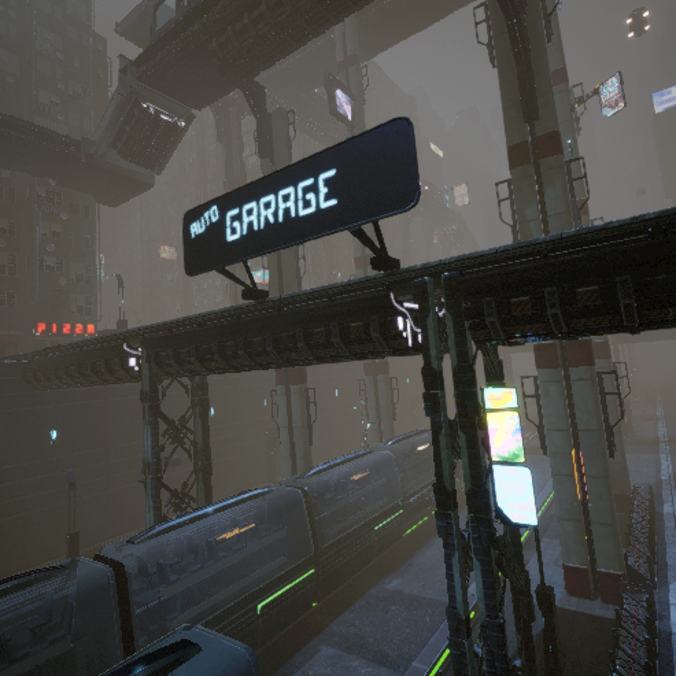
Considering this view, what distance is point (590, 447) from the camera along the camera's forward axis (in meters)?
17.7

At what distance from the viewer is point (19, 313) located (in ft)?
120

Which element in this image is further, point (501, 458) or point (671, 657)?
point (671, 657)

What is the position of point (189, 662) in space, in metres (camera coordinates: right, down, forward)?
(-3.04, 6.65, 9.38)

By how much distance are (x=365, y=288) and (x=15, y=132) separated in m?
28.8

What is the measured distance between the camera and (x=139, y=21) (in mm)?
36868

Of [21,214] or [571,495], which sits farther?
[21,214]

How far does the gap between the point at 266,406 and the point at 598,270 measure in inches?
1446

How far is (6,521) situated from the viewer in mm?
25268

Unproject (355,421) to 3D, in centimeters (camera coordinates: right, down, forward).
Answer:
(222, 1010, 5434)

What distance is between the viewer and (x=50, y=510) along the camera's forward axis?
27061 mm

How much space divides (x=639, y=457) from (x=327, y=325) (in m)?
38.4

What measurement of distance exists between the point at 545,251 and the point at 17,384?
29192 millimetres

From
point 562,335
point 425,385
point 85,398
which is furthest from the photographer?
point 85,398

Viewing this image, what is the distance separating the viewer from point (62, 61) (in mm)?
39437

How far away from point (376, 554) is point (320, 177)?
20320mm

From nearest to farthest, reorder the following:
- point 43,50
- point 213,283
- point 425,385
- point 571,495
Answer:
point 425,385 → point 571,495 → point 43,50 → point 213,283

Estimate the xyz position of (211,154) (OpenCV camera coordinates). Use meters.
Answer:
(-22.23, -32.60, 76.15)

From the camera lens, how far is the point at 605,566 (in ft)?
57.2

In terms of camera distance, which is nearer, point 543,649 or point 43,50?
point 543,649

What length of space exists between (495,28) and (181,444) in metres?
24.1

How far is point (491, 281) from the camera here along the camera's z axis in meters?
10.0

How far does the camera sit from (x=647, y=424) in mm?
54280
